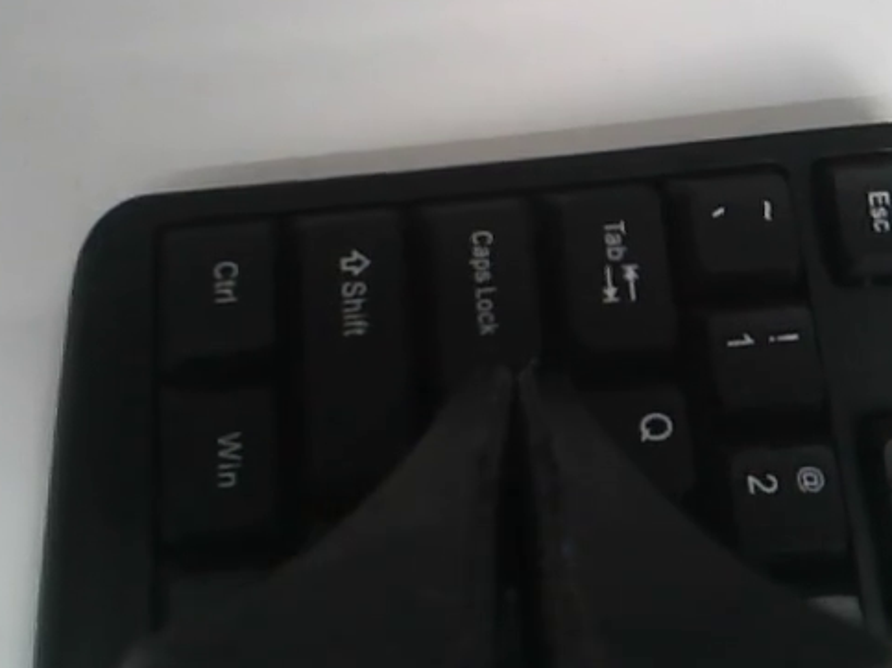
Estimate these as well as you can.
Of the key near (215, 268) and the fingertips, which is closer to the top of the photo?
the key near (215, 268)
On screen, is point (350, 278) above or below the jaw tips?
above
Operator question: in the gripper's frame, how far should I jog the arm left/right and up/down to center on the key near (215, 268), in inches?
1.7 in to the left; 0.8 in up
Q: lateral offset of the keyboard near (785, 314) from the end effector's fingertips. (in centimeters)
3.8 cm to the right
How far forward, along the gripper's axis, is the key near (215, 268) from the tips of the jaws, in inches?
0.9 in
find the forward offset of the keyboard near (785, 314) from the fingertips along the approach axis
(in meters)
0.014 m
